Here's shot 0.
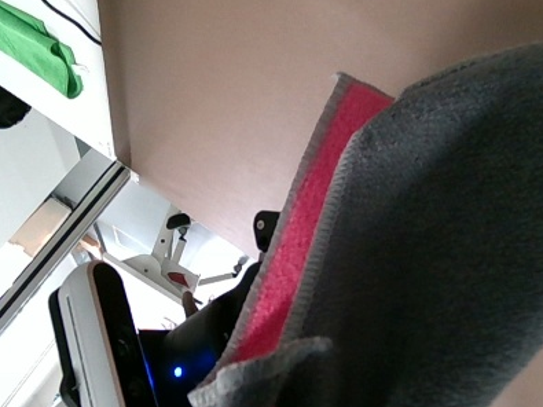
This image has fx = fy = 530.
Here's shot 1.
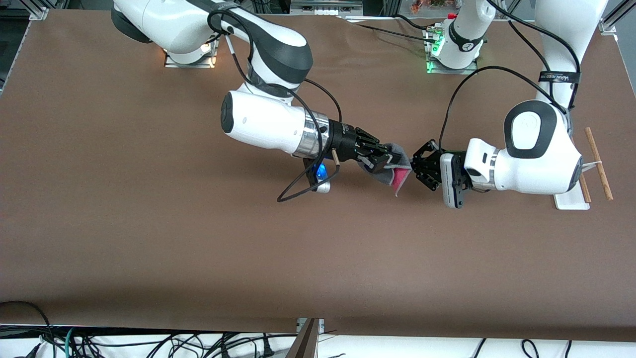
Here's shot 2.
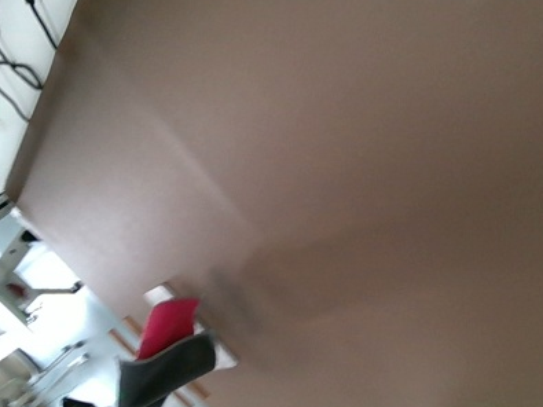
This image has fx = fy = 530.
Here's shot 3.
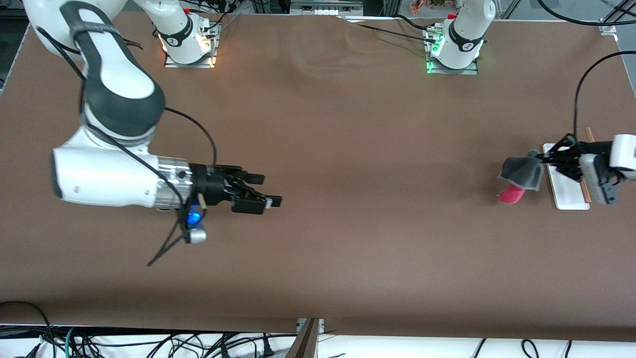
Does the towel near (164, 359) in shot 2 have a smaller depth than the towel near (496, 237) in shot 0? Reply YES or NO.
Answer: NO
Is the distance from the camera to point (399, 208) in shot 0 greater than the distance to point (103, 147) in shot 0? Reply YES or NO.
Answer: NO
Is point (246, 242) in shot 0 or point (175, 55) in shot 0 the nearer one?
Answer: point (175, 55) in shot 0
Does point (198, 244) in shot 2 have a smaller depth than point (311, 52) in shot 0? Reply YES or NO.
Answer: NO
